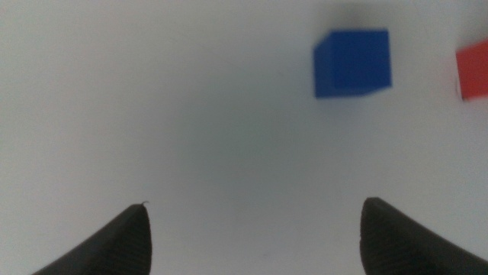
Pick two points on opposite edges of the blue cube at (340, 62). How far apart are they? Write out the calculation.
Actual span ≈ 6.4 cm
Edges: (313, 64), (390, 60)
Apparent span = √((390 − 313)² + (64 − 60)²) = 77 px
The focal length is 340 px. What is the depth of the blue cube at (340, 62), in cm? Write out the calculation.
Distance = focal length × actual span / apparent span = 340 × 6.4 / 77 = 28.3 cm
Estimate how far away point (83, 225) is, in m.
0.303
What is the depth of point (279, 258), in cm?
31.8
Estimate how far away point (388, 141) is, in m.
0.326
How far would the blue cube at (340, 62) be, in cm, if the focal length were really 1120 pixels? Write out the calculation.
Distance = focal length × actual span / apparent span = 1120 × 6.4 / 77 = 93.1 cm
